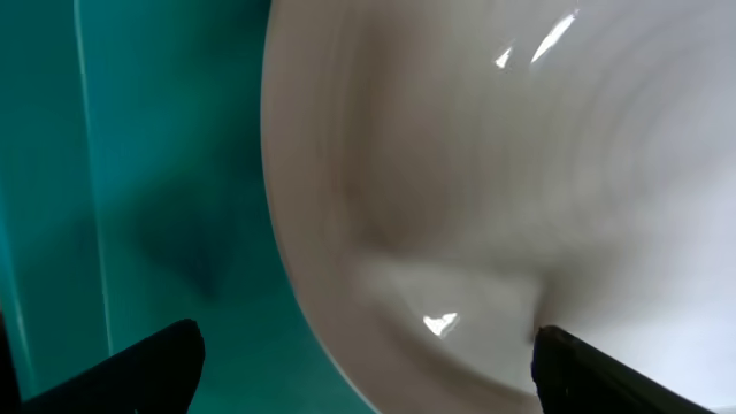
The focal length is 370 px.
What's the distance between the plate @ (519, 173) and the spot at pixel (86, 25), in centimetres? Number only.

10.5

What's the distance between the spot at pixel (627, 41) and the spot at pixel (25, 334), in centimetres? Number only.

16.3

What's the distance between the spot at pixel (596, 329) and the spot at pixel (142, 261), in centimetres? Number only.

12.8

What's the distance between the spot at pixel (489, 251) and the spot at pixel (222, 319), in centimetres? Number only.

7.9

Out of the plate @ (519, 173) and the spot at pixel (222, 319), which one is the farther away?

spot at pixel (222, 319)

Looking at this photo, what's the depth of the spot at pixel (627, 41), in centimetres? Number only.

7.7

